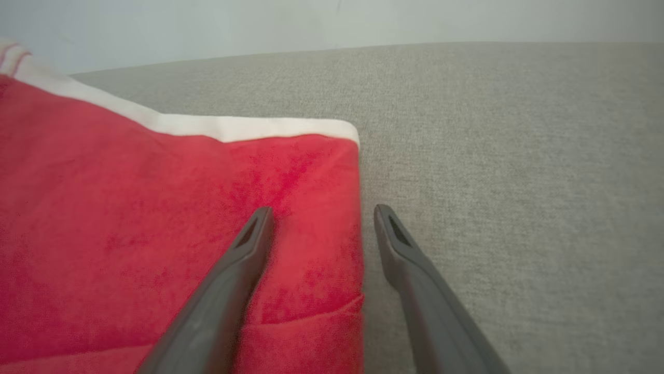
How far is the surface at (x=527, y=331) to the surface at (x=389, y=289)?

49 mm

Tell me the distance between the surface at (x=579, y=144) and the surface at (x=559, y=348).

111 mm

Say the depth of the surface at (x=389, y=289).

102 mm

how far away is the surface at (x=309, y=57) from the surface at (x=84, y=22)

535 mm

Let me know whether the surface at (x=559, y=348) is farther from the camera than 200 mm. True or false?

false

